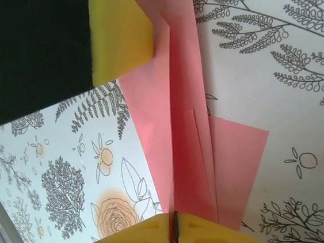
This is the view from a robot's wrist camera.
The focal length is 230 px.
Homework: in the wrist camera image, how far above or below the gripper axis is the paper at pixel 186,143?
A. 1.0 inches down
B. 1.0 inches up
B.

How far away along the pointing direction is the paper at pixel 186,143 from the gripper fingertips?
0.9 inches

